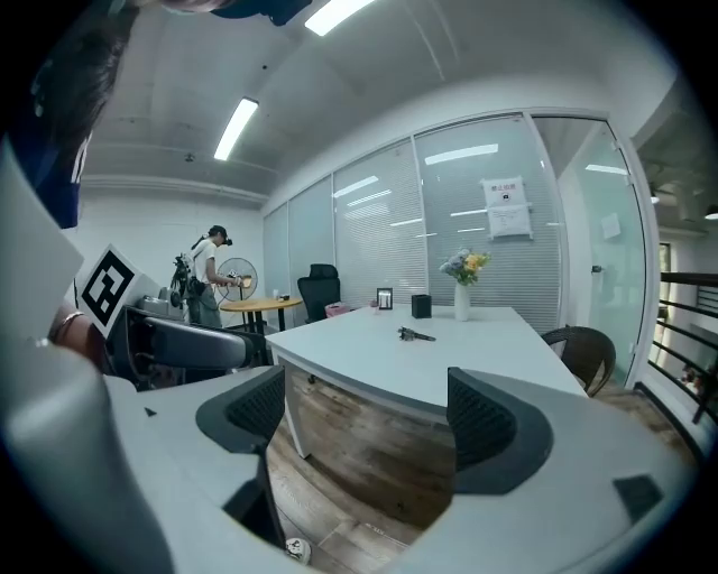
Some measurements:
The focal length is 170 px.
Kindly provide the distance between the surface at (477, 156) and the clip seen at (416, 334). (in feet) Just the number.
5.1
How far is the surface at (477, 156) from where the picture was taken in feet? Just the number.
3.4
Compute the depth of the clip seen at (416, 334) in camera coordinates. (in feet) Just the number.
1.9
